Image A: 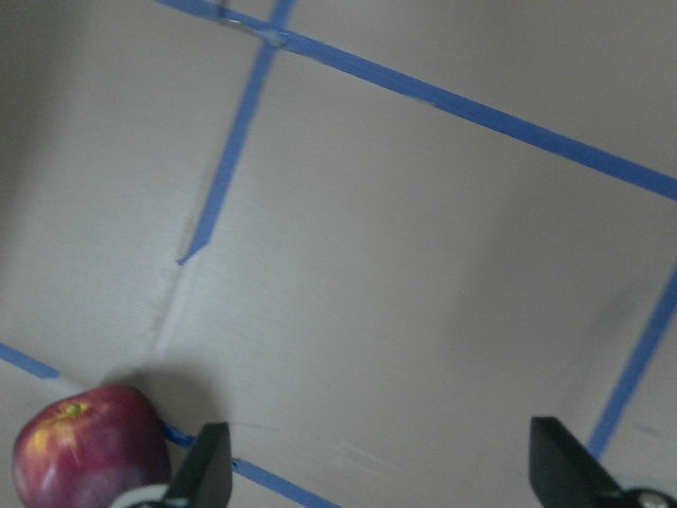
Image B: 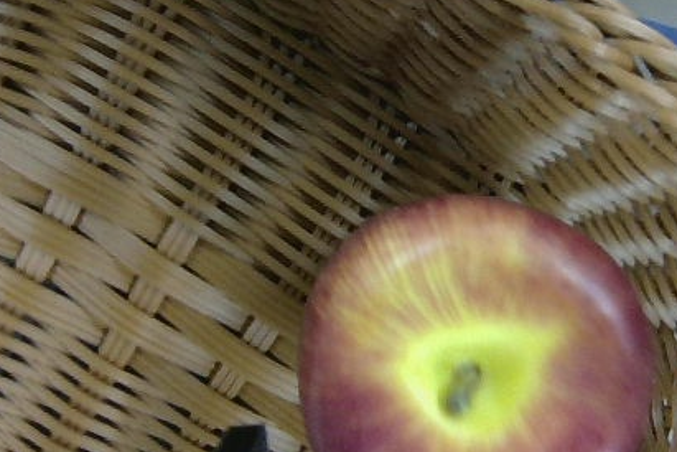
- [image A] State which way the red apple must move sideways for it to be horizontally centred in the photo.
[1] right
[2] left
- [1]
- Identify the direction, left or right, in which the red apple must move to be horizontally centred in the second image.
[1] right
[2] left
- [2]
